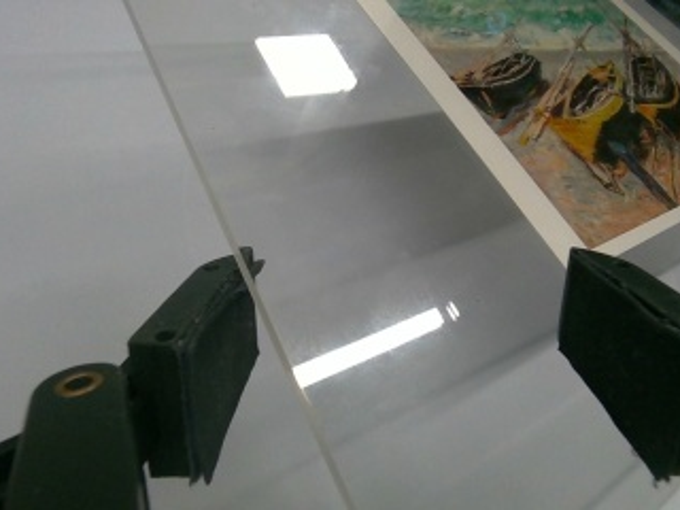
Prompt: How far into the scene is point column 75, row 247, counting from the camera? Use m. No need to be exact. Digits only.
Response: 0.16

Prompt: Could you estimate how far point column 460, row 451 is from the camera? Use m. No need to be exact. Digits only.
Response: 0.15

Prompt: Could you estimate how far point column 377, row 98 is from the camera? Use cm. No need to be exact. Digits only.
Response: 25

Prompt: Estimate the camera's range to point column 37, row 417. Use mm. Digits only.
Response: 60

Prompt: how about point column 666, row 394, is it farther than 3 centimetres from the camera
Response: Yep

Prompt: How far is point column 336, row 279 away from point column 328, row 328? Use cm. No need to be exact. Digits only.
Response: 2

